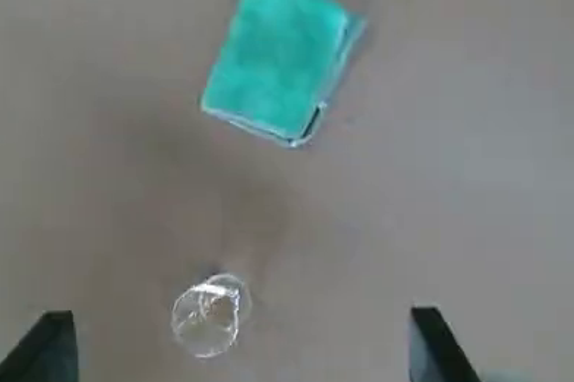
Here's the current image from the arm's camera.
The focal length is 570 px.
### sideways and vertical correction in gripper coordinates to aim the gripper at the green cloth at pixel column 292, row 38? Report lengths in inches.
Right by 0.8 inches, up by 3.2 inches.

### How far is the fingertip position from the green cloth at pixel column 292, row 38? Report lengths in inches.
15.8 inches.

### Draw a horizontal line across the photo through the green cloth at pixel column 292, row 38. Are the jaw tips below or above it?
Below.

